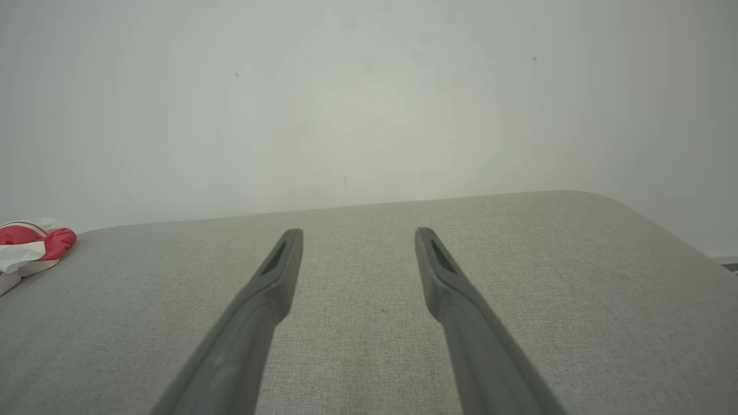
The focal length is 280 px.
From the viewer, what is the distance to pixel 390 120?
21.43 inches

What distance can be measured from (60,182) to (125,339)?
72.6 cm

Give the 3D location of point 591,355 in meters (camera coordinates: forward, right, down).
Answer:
(0.189, 0.154, 0.103)

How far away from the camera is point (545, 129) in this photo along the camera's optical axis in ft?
1.703

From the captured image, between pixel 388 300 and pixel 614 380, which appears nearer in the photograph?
pixel 614 380

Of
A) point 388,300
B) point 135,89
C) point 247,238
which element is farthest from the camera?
point 135,89

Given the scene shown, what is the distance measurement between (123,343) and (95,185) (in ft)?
2.122

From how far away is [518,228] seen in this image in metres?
0.342

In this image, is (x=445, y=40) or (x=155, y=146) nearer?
(x=445, y=40)

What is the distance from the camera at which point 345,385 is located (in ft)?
0.644

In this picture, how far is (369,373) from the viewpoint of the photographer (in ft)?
0.662

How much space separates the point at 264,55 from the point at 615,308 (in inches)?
23.91

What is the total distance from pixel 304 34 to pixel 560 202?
19.60 inches

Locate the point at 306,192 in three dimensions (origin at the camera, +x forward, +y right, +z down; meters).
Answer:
(0.626, -0.135, -0.031)

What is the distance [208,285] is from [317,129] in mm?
363

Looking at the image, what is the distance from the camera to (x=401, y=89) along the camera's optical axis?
519 millimetres

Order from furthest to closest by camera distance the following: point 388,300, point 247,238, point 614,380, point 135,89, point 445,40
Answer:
point 135,89, point 445,40, point 247,238, point 388,300, point 614,380

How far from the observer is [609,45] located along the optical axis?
451 mm

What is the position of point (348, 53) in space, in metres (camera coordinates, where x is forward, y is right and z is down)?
(0.503, -0.034, -0.272)

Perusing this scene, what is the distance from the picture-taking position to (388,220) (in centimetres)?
38.9

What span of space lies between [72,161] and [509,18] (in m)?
0.982

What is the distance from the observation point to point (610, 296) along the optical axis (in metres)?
0.232

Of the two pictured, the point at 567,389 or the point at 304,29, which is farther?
the point at 304,29
